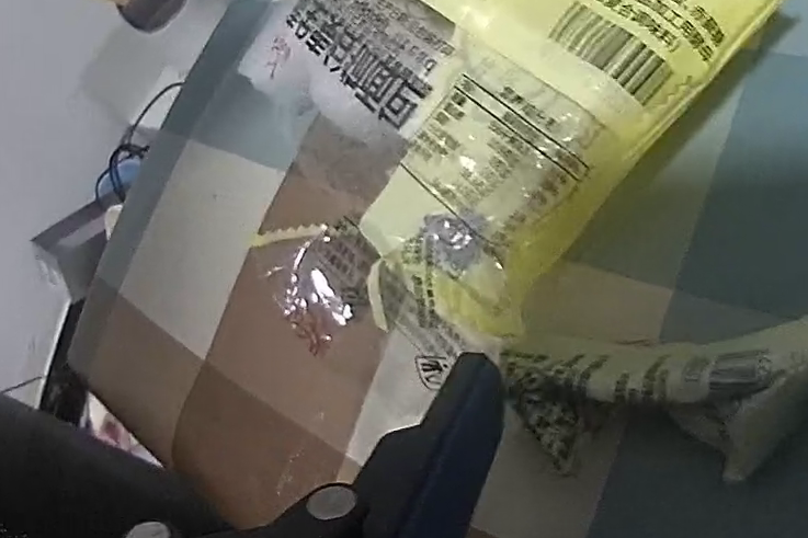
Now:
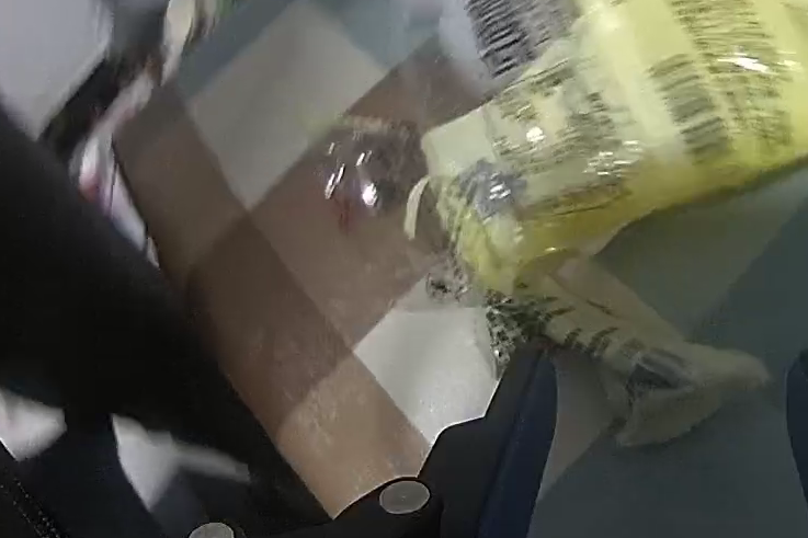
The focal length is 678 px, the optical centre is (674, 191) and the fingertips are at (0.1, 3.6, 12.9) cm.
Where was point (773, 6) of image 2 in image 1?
out of view
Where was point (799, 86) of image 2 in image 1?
out of view
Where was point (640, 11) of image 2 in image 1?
out of view
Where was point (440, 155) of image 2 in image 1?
[383, 231]
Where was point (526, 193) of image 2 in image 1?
[487, 223]
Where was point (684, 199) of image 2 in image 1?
[650, 146]
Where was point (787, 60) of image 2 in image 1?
out of view
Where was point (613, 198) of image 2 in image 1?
[577, 181]
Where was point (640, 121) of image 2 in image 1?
[564, 90]
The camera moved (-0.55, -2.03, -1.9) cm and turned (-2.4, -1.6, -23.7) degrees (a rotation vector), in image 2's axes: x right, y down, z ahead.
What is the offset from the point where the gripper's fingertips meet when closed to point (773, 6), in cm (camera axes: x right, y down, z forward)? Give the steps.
In image 1: out of view, so can't triangulate
Depth by eye ≈ 15.6 cm
Right of the camera = (x - centre x) × depth / focal length = (773 - 674) × 15.6 / 678 = 2.3 cm
Down from the camera = (y - centre y) × depth / focal length = (6 - 191) × 15.6 / 678 = -4.3 cm
Offset = (right, down, depth) - fingertips = (2.3, -4.3, 15.6) - (0.1, 3.6, 12.9) = (2.2, -7.9, 2.7) cm
Between the fingers? no
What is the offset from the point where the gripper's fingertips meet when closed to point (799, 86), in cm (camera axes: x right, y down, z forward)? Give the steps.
In image 1: out of view, so can't triangulate
Depth by eye ≈ 15.2 cm
Right of the camera = (x - centre x) × depth / focal length = (799 - 674) × 15.2 / 678 = 2.8 cm
Down from the camera = (y - centre y) × depth / focal length = (86 - 191) × 15.2 / 678 = -2.4 cm
Offset = (right, down, depth) - fingertips = (2.8, -2.4, 15.2) - (0.1, 3.6, 12.9) = (2.7, -6.0, 2.3) cm
Between the fingers? no
